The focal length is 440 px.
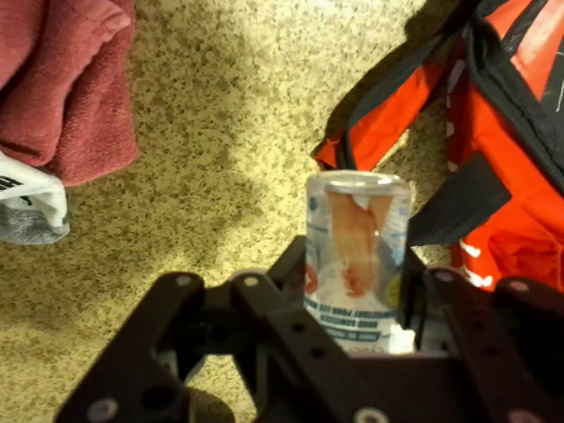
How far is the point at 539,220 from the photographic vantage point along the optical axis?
0.29 metres

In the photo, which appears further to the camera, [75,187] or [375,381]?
[75,187]

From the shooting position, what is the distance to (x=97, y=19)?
0.24 meters

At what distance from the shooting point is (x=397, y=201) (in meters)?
0.14

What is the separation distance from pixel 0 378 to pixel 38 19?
33.7 centimetres

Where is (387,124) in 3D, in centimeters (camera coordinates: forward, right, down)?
(31.6, 7.5, -6.3)

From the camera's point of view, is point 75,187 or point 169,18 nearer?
point 169,18

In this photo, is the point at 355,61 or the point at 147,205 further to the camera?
the point at 147,205

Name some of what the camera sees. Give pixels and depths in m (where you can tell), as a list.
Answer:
- crumpled dusty-red cloth (90, 105): 0.276 m
- clear bottle (356, 260)

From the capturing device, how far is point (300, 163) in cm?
34.3

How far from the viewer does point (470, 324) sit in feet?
0.33

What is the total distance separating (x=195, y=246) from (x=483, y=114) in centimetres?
23.4

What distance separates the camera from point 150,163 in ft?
1.08

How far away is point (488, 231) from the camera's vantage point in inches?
12.11

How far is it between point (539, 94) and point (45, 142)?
32.7cm

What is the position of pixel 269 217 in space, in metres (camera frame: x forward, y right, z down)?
(0.361, -0.011, 0.005)

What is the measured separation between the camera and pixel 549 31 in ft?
0.92

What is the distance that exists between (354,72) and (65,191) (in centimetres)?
23.5
